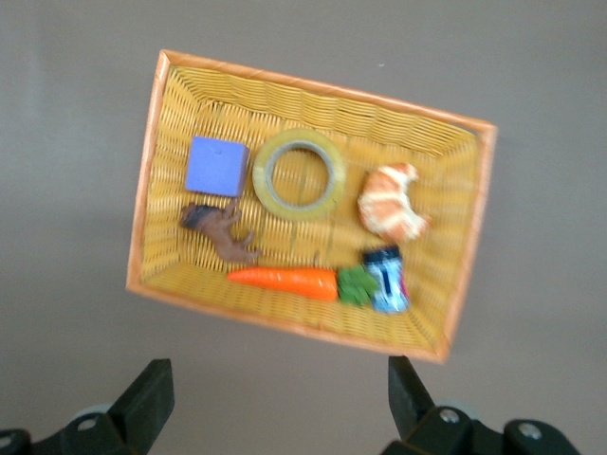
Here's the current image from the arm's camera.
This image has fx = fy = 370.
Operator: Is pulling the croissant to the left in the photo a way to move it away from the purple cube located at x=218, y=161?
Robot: no
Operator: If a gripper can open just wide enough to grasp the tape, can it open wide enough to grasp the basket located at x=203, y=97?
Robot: no
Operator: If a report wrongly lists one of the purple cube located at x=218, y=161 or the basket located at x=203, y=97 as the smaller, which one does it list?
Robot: the basket
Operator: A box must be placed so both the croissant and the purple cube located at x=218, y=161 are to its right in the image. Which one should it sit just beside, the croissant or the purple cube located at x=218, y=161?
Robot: the purple cube
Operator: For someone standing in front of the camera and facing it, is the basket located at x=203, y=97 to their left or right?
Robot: right
